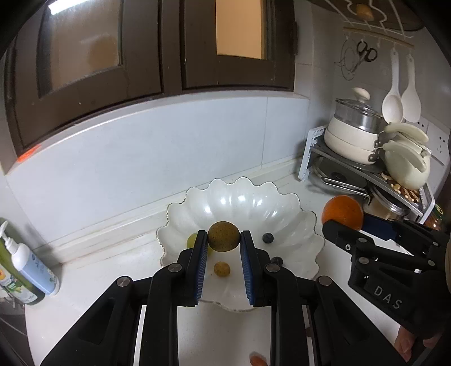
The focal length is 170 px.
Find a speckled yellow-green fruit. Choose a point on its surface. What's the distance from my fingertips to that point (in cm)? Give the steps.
Where the fingertips would meet: pixel (223, 236), depth ≈ 13.1 cm
Speckled yellow-green fruit: pixel (223, 233), depth ≈ 11.5 cm
Ahead = object depth - fingertip depth = 11.5 - 13.1 = -1.6 cm
Right of the fingertips ≈ 0.0 cm
Down from the fingertips ≈ -0.6 cm
Total distance = sqrt(ahead^2 + right^2 + down^2) = sqrt((-1.6)^2 + 0.0^2 + (-0.6)^2) = 1.7 cm
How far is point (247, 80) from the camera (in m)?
0.37
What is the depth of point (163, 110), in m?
0.25
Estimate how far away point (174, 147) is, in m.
0.30
